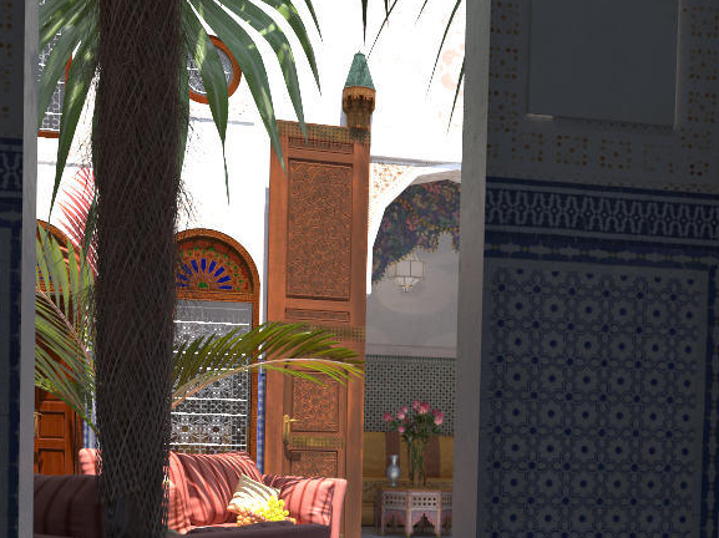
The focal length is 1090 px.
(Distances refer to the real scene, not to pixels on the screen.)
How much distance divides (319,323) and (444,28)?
1.91 m

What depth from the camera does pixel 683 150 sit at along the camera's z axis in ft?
6.17

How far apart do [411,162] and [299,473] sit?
1.94 m

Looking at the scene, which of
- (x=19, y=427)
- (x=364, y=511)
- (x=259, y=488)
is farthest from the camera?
(x=364, y=511)

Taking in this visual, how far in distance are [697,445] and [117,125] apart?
1192mm

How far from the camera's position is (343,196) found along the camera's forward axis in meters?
6.46

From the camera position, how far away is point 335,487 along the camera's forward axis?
5.37 meters

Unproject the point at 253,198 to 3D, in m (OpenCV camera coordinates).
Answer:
(-0.60, -0.39, 6.46)

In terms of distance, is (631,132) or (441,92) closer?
(631,132)

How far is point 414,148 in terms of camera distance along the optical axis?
663cm

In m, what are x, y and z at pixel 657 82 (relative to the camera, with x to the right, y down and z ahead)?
(0.50, -0.31, 1.88)

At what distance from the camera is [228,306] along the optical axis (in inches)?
340

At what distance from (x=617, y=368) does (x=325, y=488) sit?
3.62m

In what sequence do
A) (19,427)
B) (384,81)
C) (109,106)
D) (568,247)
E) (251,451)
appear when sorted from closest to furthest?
1. (19,427)
2. (568,247)
3. (109,106)
4. (251,451)
5. (384,81)

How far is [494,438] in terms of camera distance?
176cm

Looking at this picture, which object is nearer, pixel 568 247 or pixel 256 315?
pixel 568 247

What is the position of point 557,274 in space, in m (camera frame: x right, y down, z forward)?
(0.33, 0.01, 1.81)

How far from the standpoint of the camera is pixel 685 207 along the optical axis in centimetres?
187

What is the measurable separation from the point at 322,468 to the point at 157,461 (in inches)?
167

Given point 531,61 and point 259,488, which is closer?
point 531,61

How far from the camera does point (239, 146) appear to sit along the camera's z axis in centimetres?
649

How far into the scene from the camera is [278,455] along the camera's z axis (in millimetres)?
6156

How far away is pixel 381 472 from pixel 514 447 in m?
6.73
